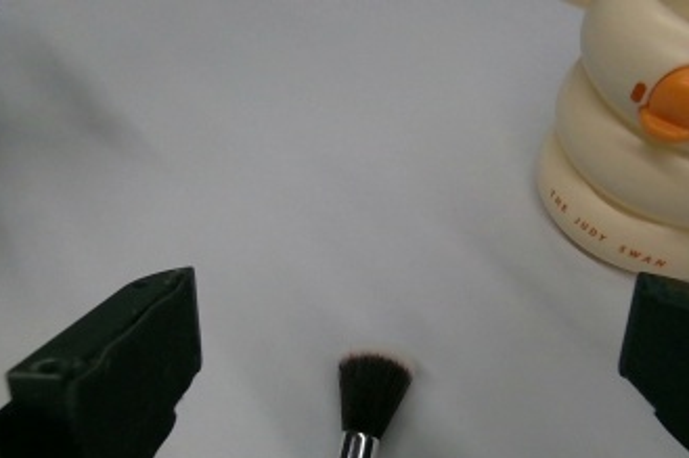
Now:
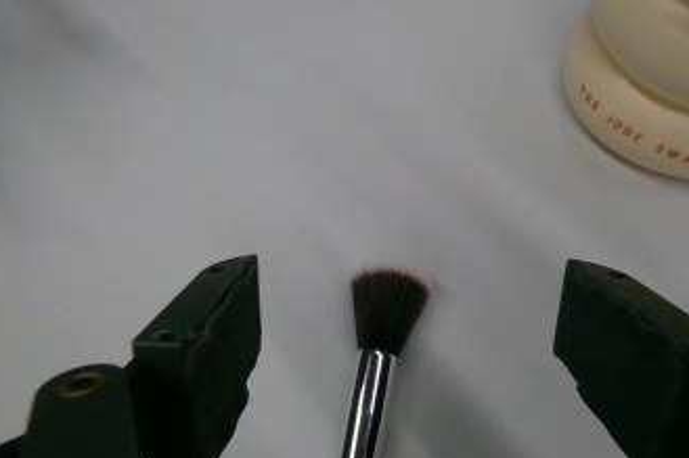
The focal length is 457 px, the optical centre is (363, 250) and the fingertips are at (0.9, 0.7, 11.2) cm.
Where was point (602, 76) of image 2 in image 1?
[569, 184]
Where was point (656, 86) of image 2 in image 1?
[615, 196]
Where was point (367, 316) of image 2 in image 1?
[353, 399]
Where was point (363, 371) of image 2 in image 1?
[346, 453]
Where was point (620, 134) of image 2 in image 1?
[587, 234]
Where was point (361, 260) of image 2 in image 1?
[348, 345]
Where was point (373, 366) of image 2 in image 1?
[356, 448]
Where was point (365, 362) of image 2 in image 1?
[348, 445]
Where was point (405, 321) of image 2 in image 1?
[388, 403]
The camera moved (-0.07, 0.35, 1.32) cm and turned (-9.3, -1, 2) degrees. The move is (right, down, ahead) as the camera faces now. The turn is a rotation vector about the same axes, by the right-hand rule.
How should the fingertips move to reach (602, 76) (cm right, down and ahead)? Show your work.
Match in image 1: (569, 184)
Lens distortion: small
Corrected for the turn = (569, 184) rotated by (9.3, 1, -2) degrees = (583, 97)
Disparity in y = 97 - 76 = 21 px
Pixels from centre = 97 - 250 = -153 px
Depth = (focal length · move down - pixels from centre · move ahead) / disparity = (457 · 0.35 - (-153) · 1.32) / 21 = (159.95 - (-201.96)) / 21 = 361.91 / 21 = 17.2 cm
Right of the camera = (x - centre x) · depth / focal length = (602 - 363) · 17.2 / 457 = 9.0 cm
Down from the camera = (y - centre y) · depth / focal length = (76 - 250) · 17.2 / 457 = -6.5 cm
From the fingertips = (right, down, depth) - fingertips = (9.0, -6.5, 17.2) - (0.9, 0.7, 11.2) = (8.1, -7.2, 6.0) cm
Is that point where the fingertips would close? no
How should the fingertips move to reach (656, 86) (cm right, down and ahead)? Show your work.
Match in image 1: (615, 196)
Lens distortion: small
Corrected for the turn = (615, 196) rotated by (9.3, 1, -2) degrees = (631, 108)
Disparity in x = 631 - 656 = -25 px
Pixels from centre = 631 - 363 = 268 px
Depth = (focal length · move right - pixels from centre · move ahead) / disparity = (457 · (-0.07) - 268 · 1.32) / (-25) = (-31.99 - 353.76) / (-25) = -385.75 / (-25) = 15.4 cm
Right of the camera = (x - centre x) · depth / focal length = (656 - 363) · 15.4 / 457 = 9.9 cm
Down from the camera = (y - centre y) · depth / focal length = (86 - 250) · 15.4 / 457 = -5.5 cm
From the fingertips = (right, down, depth) - fingertips = (9.9, -5.5, 15.4) - (0.9, 0.7, 11.2) = (9.0, -6.2, 4.2) cm
Is that point where the fingertips would close? no
